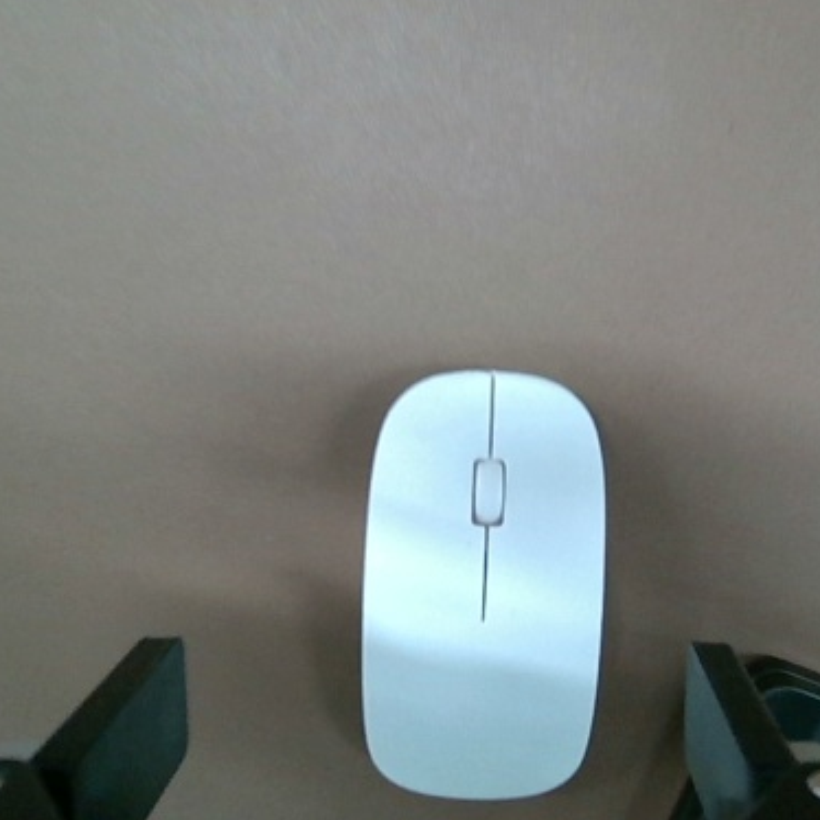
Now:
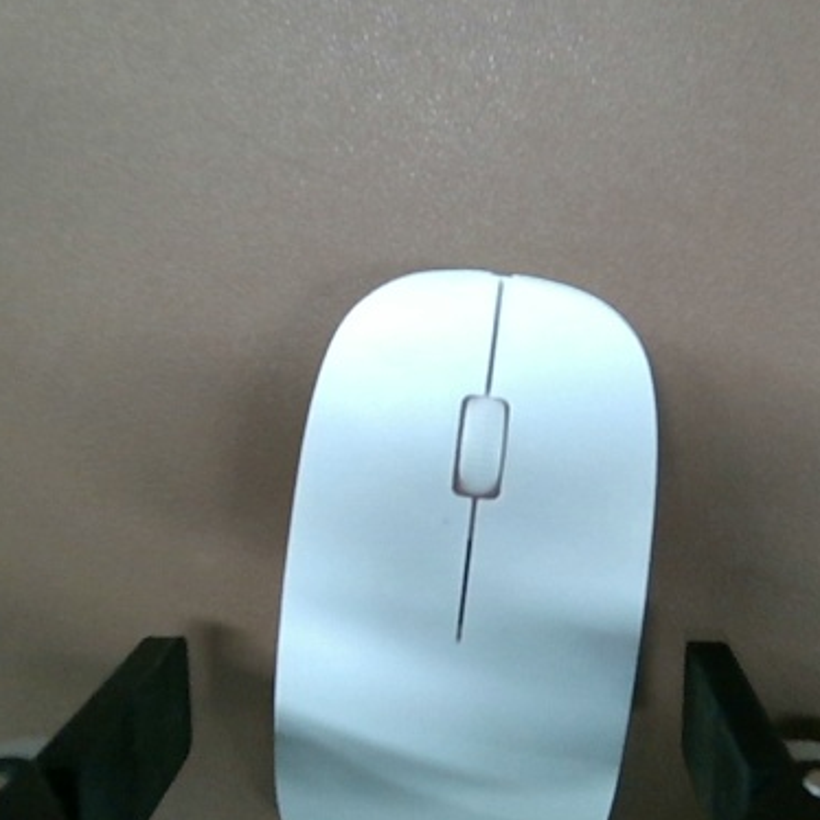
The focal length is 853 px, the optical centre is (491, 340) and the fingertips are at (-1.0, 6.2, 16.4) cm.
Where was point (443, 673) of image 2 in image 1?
[473, 643]
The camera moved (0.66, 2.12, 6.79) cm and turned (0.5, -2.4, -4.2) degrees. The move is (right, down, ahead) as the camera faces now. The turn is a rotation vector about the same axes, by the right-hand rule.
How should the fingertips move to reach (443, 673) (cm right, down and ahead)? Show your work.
Match in image 1: (473, 643)
Lens distortion: small
With the camera's turn undone = (473, 643) rotated by (-0.5, 2.4, 4.2) degrees = (486, 650)
Disparity in x = 486 - 443 = 43 px
Pixels from centre = 486 - 491 = -5 px
Depth = (focal length * move right - pixels from centre * move ahead) / disparity = (853 * 0.66 - (-5) * 6.79) / 43 = (562.98 - (-33.95)) / 43 = 596.93 / 43 = 13.9 cm
Right of the camera = (x - centre x) * depth / focal length = (443 - 491) * 13.9 / 853 = -0.8 cm
Down from the camera = (y - centre y) * depth / focal length = (673 - 340) * 13.9 / 853 = 5.4 cm
From the fingertips = (right, down, depth) - fingertips = (-0.8, 5.4, 13.9) - (-1.0, 6.2, 16.4) = (0.2, -0.8, -2.5) cm
Between the fingers? yes
